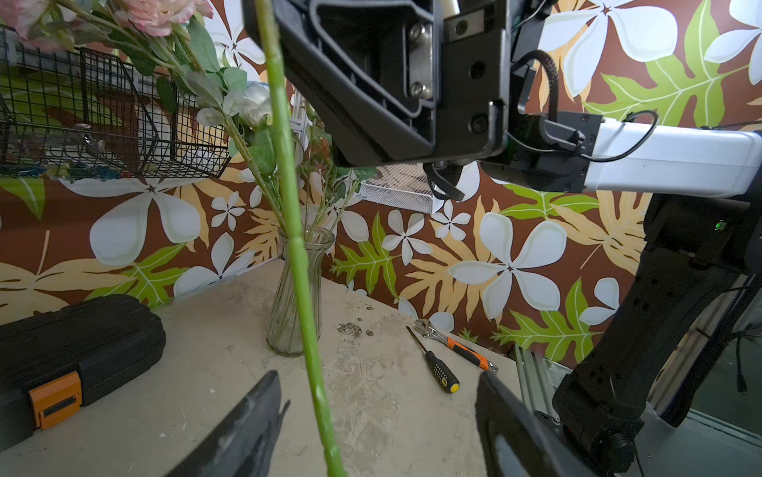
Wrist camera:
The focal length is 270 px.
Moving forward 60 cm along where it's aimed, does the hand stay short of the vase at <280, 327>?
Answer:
no
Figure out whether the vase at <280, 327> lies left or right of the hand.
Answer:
left
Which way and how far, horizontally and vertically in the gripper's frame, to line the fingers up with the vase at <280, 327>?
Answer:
17.8 cm to the left / 26.7 cm down
